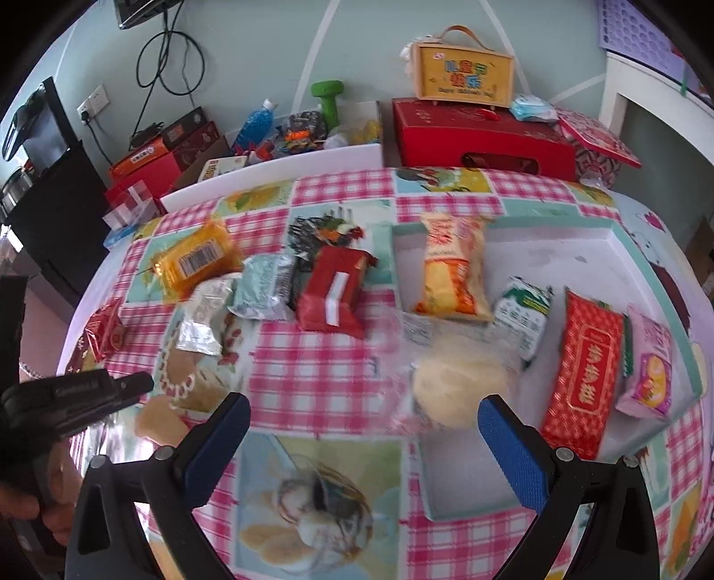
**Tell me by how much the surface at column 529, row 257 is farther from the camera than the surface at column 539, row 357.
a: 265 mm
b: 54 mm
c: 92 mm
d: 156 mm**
b: 54 mm

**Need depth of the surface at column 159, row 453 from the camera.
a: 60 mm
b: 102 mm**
a: 60 mm

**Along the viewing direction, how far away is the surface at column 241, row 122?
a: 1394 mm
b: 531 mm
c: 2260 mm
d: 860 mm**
b: 531 mm

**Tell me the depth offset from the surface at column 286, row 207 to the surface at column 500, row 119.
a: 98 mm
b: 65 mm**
b: 65 mm

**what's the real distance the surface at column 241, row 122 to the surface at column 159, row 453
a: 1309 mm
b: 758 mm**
b: 758 mm

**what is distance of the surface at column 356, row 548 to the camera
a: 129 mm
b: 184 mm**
a: 129 mm

